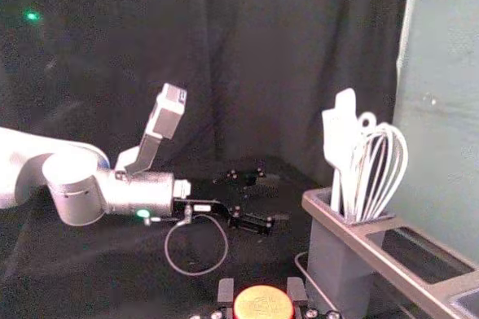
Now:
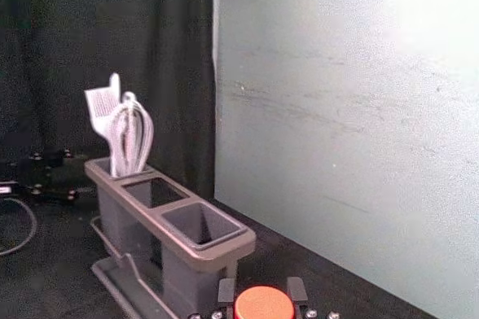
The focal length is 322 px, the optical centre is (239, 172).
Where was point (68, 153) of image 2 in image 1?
[260, 172]
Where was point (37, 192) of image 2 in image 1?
[236, 215]
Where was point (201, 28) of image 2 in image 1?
[387, 33]
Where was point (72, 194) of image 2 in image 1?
[269, 222]
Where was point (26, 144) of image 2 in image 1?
[201, 153]
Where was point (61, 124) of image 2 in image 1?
[232, 135]
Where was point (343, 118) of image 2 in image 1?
out of view
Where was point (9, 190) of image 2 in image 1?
[209, 208]
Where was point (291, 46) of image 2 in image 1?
out of view
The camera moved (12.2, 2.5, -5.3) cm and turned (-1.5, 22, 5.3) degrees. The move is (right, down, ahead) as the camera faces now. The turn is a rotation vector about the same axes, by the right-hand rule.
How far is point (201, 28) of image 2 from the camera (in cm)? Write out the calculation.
Match in image 1: (387, 33)
Lens distortion: small
Without the rotation = (387, 33) rotated by (1.5, -22, -5.3) degrees = (243, 28)
Shift in x = 243 - 201 = 42 px
Pixels from centre = 243 - 239 = 4 px
Depth = (focal length * move right - pixels from centre * move ahead) / shift = (322 * 12.2 - 4 * (-5.3)) / 42 = (3928.4 - (-21.2)) / 42 = 3949.6 / 42 = 94.0 cm
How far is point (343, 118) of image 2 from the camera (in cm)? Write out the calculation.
Match in image 1: out of view, so can't triangulate
Depth ≈ 74.7 cm
